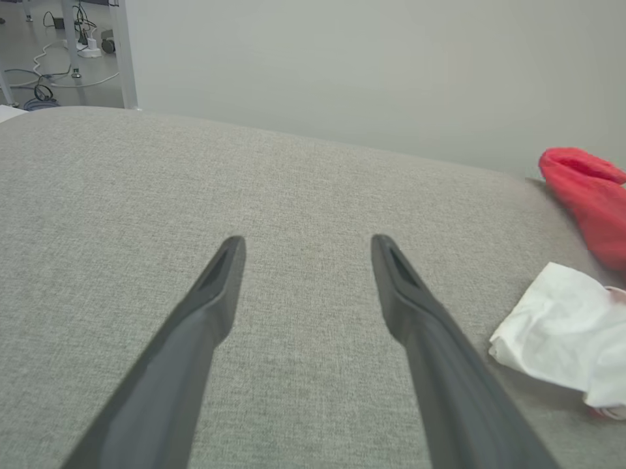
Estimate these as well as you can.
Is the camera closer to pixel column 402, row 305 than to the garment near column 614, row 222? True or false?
true
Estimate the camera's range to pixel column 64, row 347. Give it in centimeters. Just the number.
15.3
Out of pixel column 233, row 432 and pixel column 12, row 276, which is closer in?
pixel column 233, row 432
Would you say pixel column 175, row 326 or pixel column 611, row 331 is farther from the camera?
pixel column 611, row 331
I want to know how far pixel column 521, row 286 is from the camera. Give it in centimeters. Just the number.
25.0
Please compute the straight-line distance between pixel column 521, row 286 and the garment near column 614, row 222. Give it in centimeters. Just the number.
13.1
